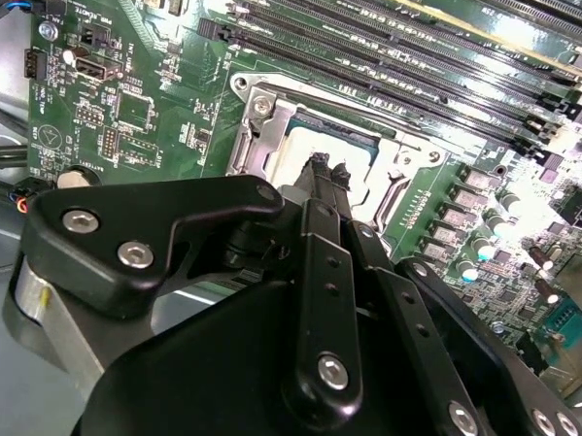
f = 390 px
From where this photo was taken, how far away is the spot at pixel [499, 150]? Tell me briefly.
17 cm or so.
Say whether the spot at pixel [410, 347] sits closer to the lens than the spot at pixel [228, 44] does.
Yes.
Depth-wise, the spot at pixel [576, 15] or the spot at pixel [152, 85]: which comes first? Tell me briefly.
The closer one is the spot at pixel [576, 15].
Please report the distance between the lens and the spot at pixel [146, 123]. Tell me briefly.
Close to 18 cm.
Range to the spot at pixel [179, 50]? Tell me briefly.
That's 17 cm.
